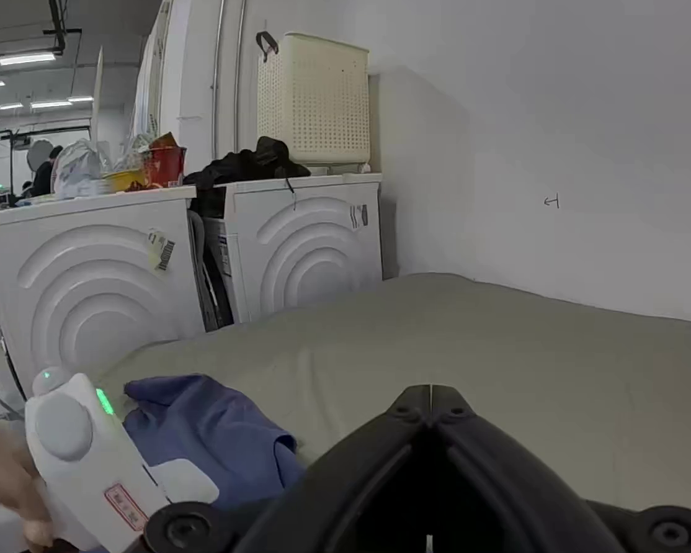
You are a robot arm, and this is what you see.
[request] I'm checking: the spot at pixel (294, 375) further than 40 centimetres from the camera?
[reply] Yes
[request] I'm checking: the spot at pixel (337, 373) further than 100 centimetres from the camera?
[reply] No
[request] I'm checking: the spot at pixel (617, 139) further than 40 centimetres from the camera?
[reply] Yes
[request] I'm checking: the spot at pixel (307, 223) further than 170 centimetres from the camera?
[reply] No
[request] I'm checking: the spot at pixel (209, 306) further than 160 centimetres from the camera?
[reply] No
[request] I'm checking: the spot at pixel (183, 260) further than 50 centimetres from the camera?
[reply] Yes
